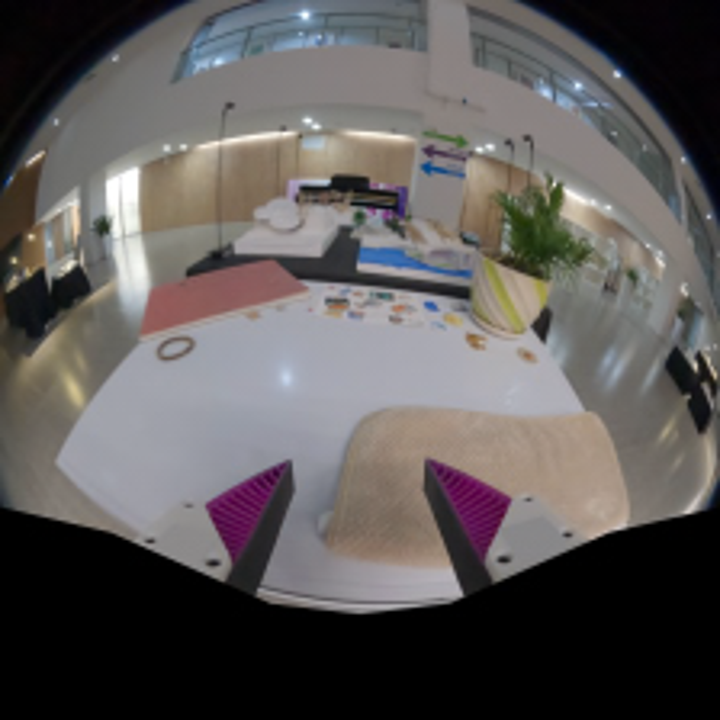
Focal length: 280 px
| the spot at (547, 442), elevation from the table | 1.5 cm |
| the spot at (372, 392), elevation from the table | 0.0 cm |
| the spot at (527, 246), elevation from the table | 19.5 cm |
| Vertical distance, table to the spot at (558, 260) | 19.1 cm |
